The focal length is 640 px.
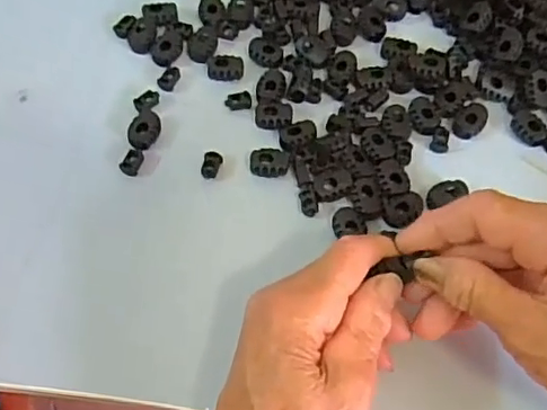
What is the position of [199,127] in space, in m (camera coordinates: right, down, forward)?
(-0.043, -0.044, 0.366)

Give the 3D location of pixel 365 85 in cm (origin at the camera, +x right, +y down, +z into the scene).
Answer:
(5.4, -7.1, 37.6)

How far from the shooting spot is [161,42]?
0.38m

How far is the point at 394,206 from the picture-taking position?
33.9 centimetres

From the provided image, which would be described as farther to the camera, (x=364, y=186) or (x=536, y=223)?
(x=364, y=186)

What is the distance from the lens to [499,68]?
0.38 m

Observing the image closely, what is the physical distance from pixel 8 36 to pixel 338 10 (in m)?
0.21

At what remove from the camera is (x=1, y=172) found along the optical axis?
1.149 ft

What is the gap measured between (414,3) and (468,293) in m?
0.22

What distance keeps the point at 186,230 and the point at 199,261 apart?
19 millimetres

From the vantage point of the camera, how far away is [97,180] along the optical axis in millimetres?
347

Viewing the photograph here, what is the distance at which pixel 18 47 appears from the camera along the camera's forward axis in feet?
1.28

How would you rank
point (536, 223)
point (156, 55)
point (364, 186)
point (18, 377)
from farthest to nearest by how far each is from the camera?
1. point (156, 55)
2. point (364, 186)
3. point (18, 377)
4. point (536, 223)

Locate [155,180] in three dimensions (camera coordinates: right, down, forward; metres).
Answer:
(-0.065, -0.013, 0.351)

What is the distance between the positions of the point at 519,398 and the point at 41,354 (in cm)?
23.2

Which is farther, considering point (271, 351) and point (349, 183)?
point (349, 183)

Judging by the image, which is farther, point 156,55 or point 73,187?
point 156,55

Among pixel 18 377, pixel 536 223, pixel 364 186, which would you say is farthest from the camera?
pixel 364 186

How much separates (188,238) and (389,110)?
0.443 ft

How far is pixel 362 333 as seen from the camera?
10.30 inches

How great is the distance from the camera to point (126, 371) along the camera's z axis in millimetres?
306

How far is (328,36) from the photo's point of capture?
0.39m

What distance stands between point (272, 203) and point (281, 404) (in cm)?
13.1
